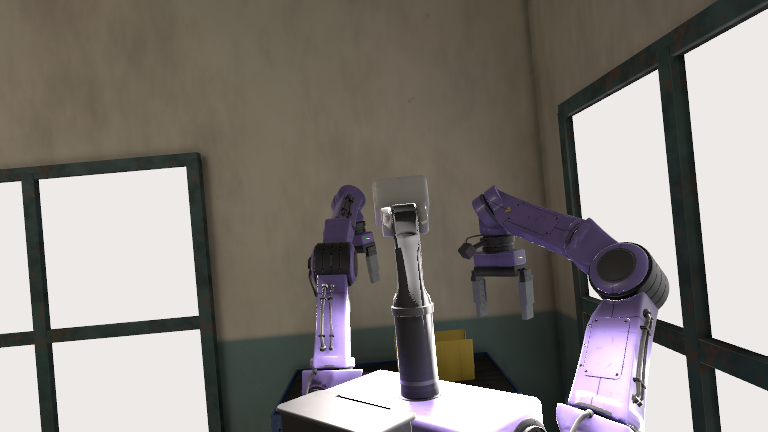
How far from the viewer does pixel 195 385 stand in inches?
73.85

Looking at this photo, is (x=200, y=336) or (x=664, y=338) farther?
(x=200, y=336)

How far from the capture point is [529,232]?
0.952 metres

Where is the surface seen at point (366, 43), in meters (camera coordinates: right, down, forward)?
(-0.063, -0.617, 1.913)

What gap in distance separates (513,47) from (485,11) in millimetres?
164

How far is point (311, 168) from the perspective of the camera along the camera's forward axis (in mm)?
1904

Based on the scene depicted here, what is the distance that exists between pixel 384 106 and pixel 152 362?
3.991 ft

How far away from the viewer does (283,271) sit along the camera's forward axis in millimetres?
1898

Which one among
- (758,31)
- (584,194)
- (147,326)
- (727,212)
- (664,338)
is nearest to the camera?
(758,31)

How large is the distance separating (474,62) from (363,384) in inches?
53.36

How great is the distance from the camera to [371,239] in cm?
141.9

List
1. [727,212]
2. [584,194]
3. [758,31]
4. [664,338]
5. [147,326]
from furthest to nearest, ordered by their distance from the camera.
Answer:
1. [147,326]
2. [584,194]
3. [664,338]
4. [727,212]
5. [758,31]

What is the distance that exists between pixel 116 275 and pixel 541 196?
5.012 ft

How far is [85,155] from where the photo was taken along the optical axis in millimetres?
1895

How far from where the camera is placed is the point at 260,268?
189.7cm

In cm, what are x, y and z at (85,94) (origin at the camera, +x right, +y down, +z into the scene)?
(-105.9, -43.1, 189.8)

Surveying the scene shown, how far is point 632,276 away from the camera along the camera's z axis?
749mm

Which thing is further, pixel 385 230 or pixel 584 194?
pixel 584 194

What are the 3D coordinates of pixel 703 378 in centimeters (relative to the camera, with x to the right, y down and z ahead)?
(58.8, 29.9, 98.6)

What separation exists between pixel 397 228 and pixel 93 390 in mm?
1594

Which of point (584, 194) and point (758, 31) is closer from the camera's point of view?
point (758, 31)

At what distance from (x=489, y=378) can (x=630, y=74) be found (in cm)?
94.8

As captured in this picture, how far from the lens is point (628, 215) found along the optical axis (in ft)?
4.172
